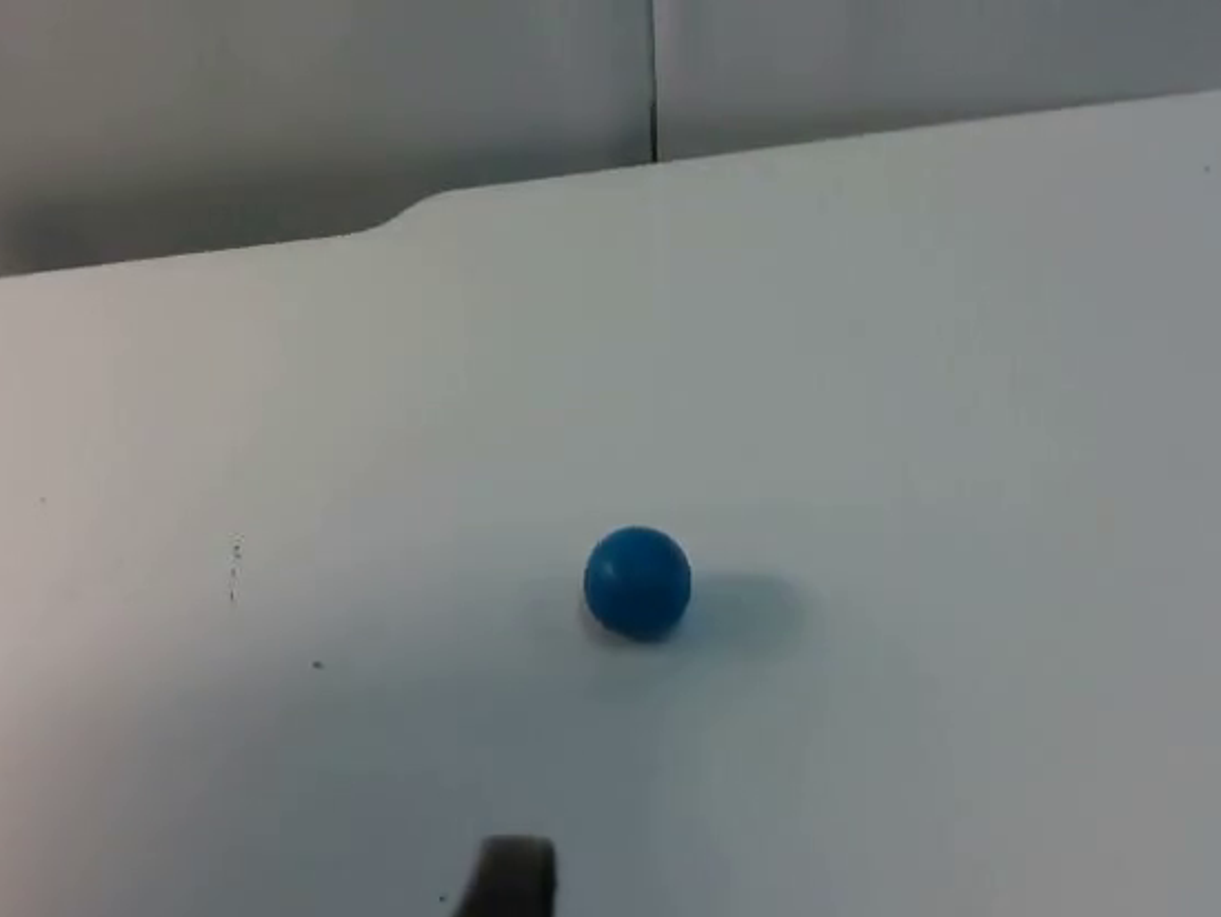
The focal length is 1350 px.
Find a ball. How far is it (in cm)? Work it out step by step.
Position in the image: (638, 582)
Edges: (620, 635), (655, 529)
Apparent size = √((655 - 620)² + (635 - 529)²) = 112 px
Real size ≈ 4.3 cm
Depth = focal length × real size / apparent size = 1350 × 4.3 / 112 = 51.8 cm
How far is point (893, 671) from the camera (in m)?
0.51
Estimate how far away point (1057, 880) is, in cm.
45.1
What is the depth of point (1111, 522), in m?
0.55
